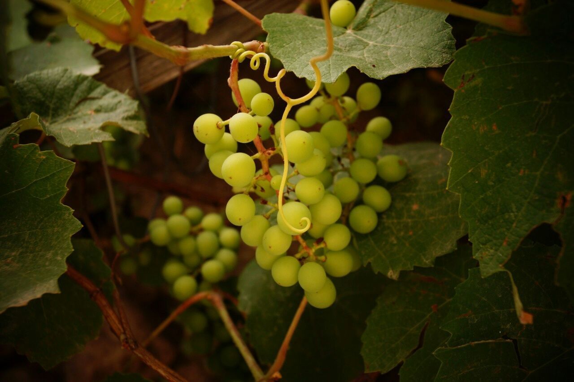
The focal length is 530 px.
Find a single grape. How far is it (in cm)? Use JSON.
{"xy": [238, 170], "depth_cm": 20.6}
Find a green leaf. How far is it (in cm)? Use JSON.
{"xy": [415, 215], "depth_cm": 24.9}
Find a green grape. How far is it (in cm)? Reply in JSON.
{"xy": [293, 217], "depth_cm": 21.4}
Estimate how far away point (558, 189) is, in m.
0.186
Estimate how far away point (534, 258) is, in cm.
21.7
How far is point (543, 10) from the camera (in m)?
0.185
